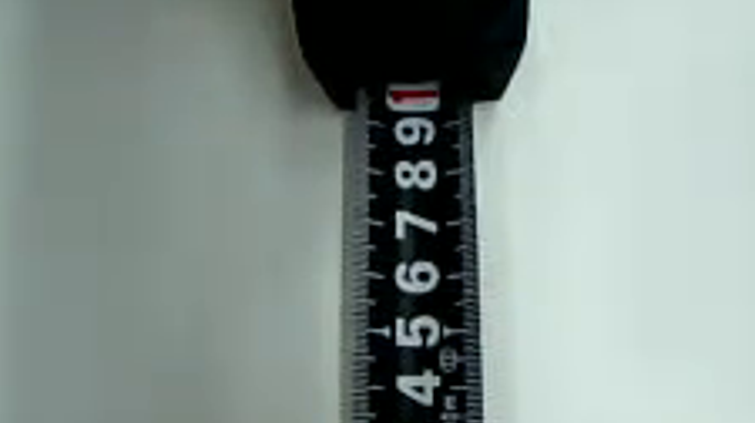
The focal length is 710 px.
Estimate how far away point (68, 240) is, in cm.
14.4
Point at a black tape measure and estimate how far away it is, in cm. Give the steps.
Location: (414, 407)
Edges: (350, 355), (481, 355)
Size in the image = 481 − 350 = 131 px
Actual size ≈ 2.3 cm
Distance = focal length × actual size ÷ size in the image = 710 × 2.3 ÷ 131 = 12.5 cm
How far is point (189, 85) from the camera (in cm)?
15.4
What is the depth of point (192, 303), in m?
0.14
